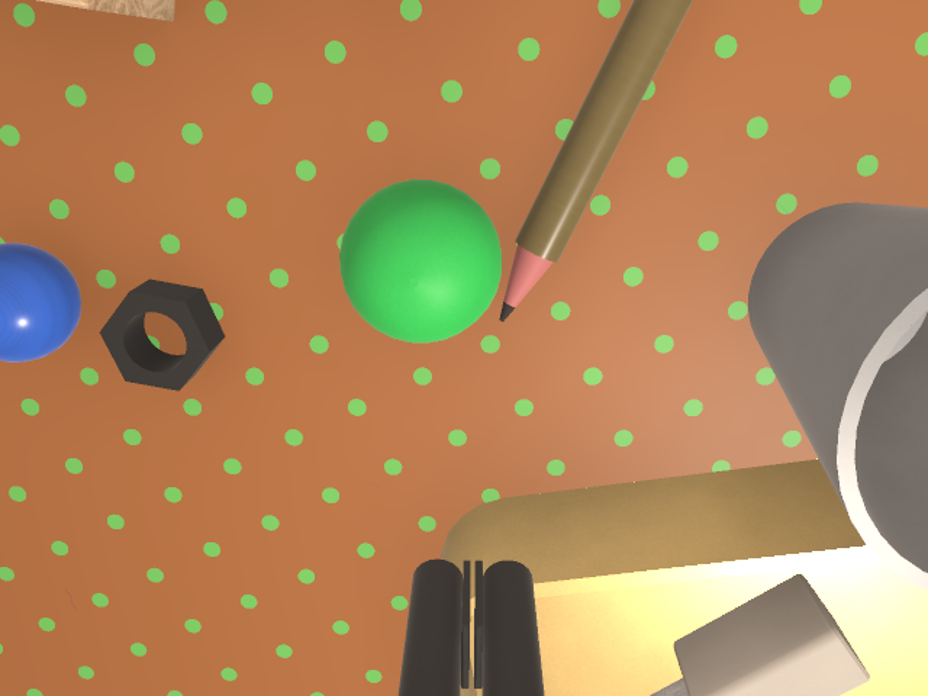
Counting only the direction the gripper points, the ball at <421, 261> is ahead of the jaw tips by 3 in.
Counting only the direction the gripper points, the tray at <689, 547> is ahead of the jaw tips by 3 in.
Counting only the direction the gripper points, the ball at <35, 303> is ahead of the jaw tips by 3 in.
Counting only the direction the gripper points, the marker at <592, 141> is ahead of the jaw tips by 4 in.
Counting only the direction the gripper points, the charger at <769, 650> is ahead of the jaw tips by 3 in.
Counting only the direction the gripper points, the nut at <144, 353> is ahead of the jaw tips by 4 in.
